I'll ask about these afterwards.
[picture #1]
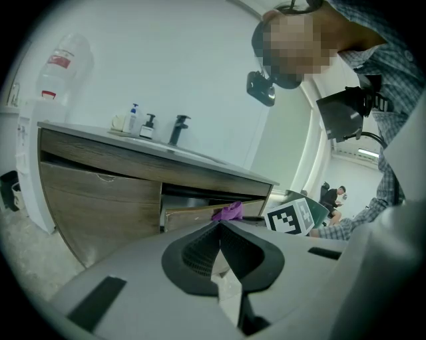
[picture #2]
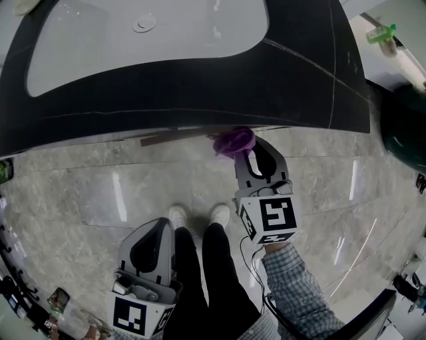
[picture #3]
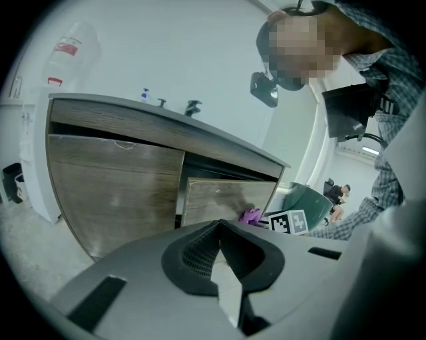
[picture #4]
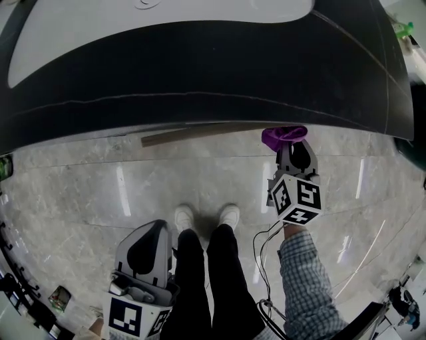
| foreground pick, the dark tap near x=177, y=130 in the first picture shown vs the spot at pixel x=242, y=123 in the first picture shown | dark tap near x=177, y=130 in the first picture shown |
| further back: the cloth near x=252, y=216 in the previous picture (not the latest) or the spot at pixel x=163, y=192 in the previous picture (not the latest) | cloth near x=252, y=216 in the previous picture (not the latest) |
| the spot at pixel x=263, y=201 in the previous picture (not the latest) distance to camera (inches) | 16 |
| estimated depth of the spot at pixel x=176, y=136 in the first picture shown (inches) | 21 |
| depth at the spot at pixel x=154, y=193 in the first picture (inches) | 8 |
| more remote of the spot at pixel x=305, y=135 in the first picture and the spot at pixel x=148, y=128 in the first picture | spot at pixel x=305, y=135 in the first picture |
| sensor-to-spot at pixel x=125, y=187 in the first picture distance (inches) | 7 |
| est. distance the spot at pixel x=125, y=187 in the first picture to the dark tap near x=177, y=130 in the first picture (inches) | 17 |
